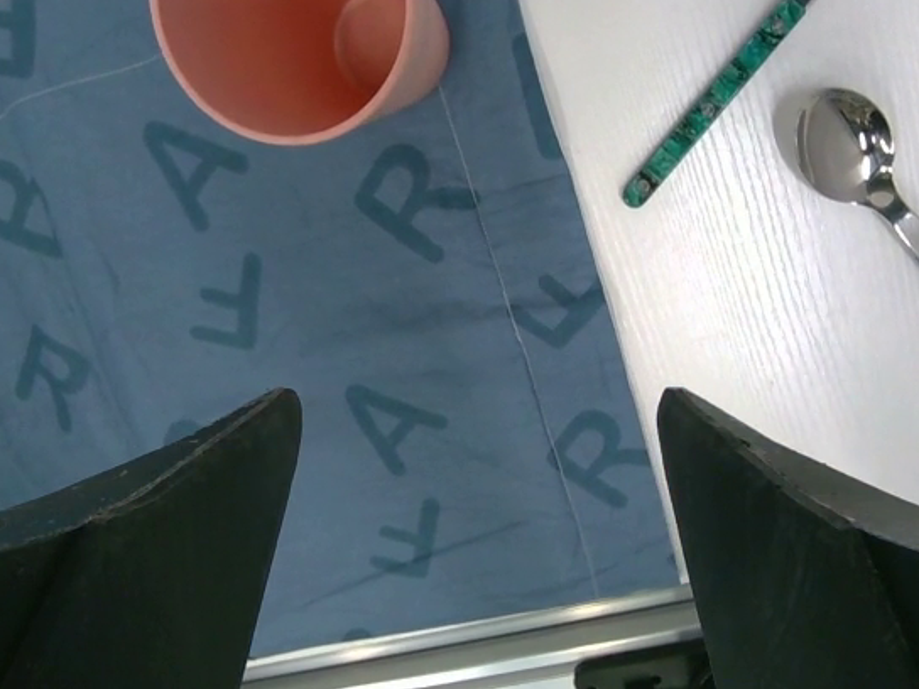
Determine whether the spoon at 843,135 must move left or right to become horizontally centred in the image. left
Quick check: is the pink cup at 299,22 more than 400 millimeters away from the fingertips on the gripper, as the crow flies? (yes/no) no
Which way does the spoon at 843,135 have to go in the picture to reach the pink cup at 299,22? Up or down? up
